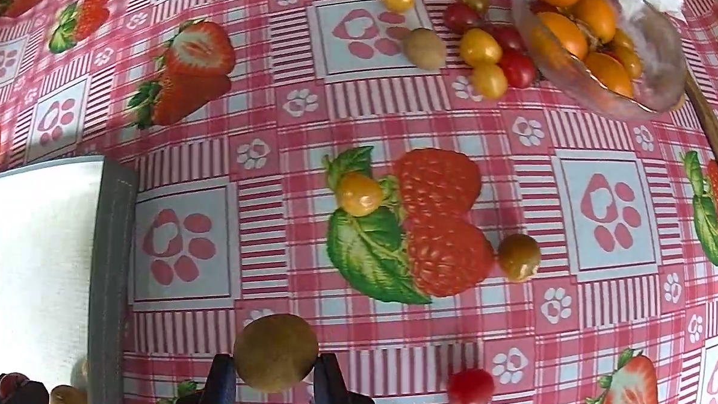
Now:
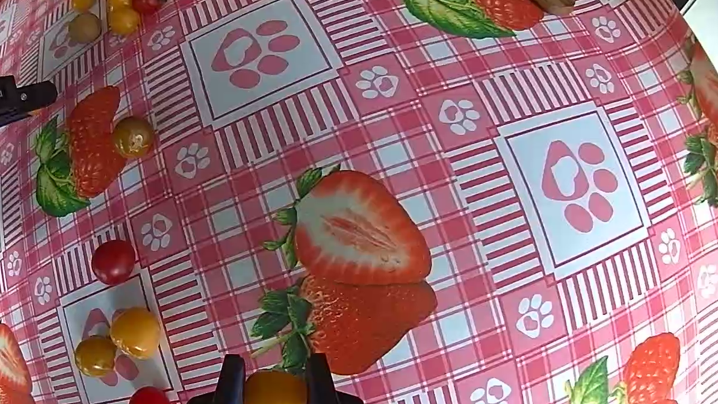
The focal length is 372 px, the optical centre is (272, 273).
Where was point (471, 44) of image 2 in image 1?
[712, 269]
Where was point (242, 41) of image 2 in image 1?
[604, 193]
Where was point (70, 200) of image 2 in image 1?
[399, 285]
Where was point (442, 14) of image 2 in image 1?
[706, 236]
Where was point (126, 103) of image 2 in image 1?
[492, 196]
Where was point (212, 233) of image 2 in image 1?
[556, 382]
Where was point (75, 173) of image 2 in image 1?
[410, 252]
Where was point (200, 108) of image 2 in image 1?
[569, 251]
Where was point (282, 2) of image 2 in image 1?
[631, 166]
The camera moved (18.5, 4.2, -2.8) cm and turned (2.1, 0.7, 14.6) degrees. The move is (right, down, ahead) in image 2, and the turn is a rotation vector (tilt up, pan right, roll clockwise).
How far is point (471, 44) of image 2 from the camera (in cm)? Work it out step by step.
Same point in image 1: (712, 269)
Lens distortion: too large to triangulate
Depth by eye: about 13.9 cm
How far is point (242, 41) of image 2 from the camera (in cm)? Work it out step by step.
Same point in image 1: (604, 193)
Lens distortion: too large to triangulate
Depth by eye: about 17.4 cm
